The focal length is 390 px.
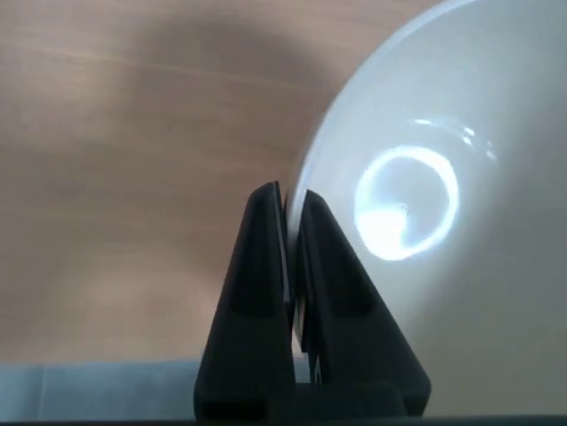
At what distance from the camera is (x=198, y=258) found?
0.657 ft

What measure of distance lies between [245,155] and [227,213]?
0.03 metres

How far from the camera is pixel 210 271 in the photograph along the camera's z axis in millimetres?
201

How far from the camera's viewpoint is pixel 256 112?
21.2 cm

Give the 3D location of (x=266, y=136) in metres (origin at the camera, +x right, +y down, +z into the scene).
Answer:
(-0.010, -0.041, 0.212)

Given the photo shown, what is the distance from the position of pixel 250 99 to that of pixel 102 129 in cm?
7.8

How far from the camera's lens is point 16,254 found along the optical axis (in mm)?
174

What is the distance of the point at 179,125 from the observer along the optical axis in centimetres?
20.0

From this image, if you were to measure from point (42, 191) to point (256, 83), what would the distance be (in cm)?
12.2

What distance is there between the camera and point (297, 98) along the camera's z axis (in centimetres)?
21.9

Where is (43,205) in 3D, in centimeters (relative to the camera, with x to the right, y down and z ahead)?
(-11.3, -0.4, 17.7)

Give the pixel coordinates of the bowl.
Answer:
(475, 213)

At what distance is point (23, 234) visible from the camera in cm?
17.5

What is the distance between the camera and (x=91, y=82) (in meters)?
0.19
